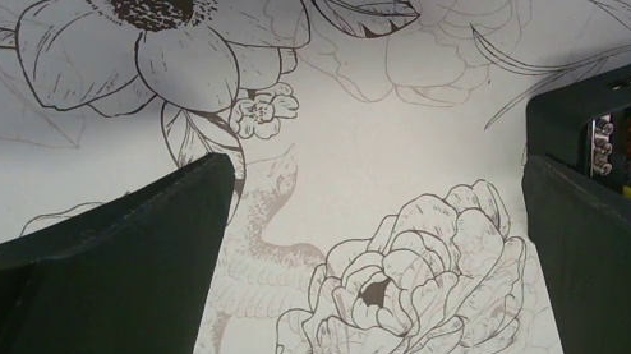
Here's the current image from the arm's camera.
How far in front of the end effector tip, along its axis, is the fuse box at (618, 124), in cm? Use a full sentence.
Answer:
The fuse box at (618, 124) lies ahead of the gripper tips, along the gripper axis, by 5.3 centimeters.
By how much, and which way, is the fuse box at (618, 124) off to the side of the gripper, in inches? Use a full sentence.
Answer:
The lateral offset of the fuse box at (618, 124) from the gripper fingertips is 4.4 inches to the right.
